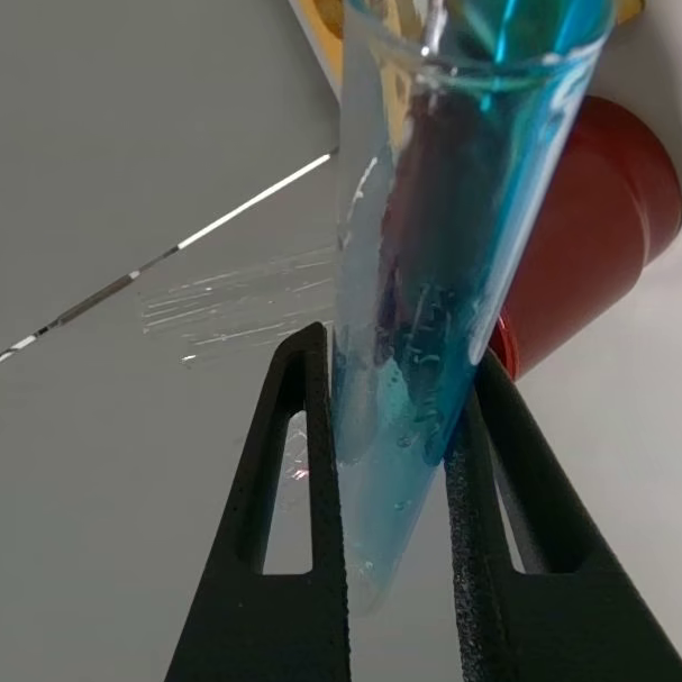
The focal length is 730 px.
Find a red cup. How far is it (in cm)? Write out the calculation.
Position in the image: (612, 209)
Endpoints: (555, 349), (646, 126)
Size in pixels = sqrt((646 - 555)**2 + (349 - 126)**2) = 241 px
Real size ~ 8.1 cm
Depth = focal length * real size / size in pixels = 730 * 8.1 / 241 = 24.5 cm
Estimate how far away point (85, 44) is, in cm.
36.7
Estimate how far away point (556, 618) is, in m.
0.075
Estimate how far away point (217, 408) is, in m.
0.425
